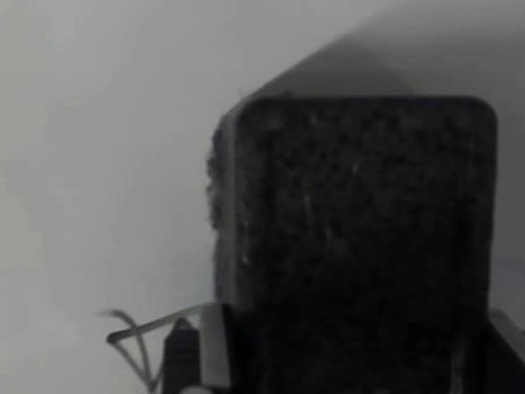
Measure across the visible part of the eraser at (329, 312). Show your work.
Real size ~ 4.9 cm
Opposite edges: (232, 312), (484, 313)
Size in the image = sqrt((484 - 232)**2 + (313 - 312)**2) = 252 px
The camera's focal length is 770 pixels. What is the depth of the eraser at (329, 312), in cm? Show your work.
Depth = focal length * real size / size in the image = 770 * 4.9 / 252 = 15.0 cm
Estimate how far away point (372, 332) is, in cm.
15.1
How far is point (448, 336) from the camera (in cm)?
15.1
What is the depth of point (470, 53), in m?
0.18
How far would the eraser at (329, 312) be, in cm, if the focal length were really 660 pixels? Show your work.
Depth = focal length * real size / size in the image = 660 * 4.9 / 252 = 12.8 cm
